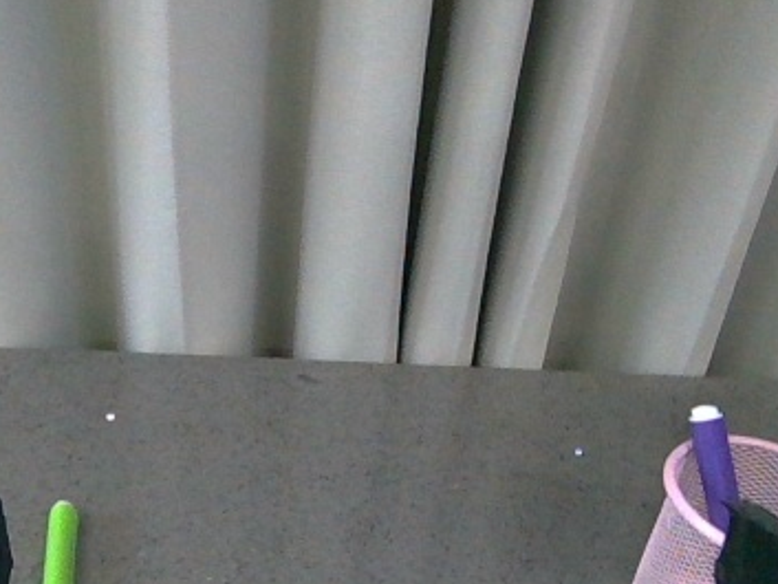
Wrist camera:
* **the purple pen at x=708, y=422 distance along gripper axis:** 0.259 m.
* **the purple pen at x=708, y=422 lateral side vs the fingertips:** Right.
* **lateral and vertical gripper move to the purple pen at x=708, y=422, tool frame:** Right 0.193 m, down 0.163 m.
